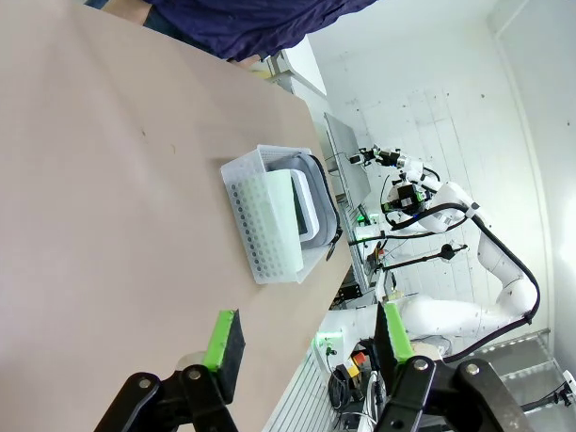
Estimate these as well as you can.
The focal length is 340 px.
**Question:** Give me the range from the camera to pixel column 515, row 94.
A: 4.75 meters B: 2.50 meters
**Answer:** B

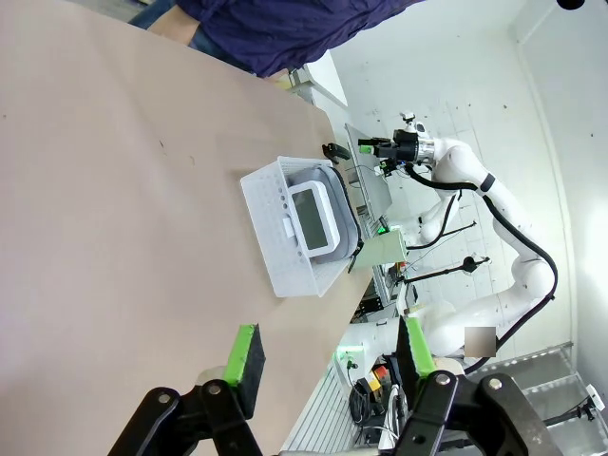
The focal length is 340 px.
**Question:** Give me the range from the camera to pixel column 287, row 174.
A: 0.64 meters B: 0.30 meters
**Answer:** A

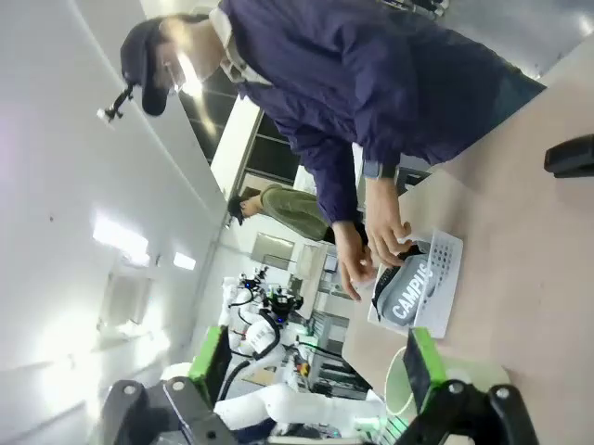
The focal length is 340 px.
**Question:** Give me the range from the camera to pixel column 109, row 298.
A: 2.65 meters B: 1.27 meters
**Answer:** A

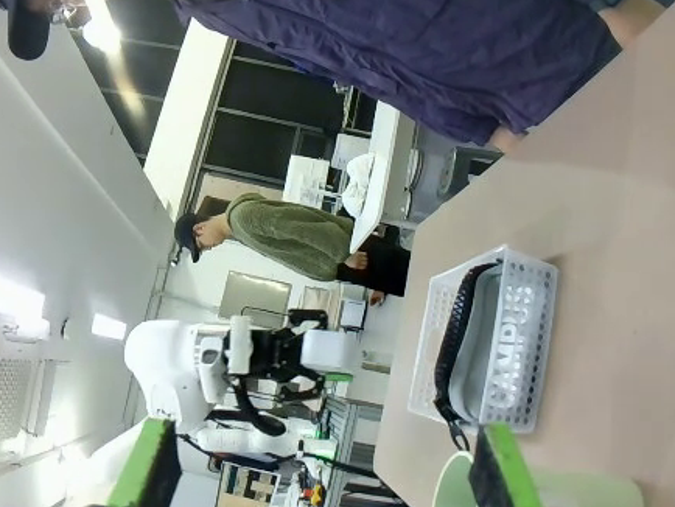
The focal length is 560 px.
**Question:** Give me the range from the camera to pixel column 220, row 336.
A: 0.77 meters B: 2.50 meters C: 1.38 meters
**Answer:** A

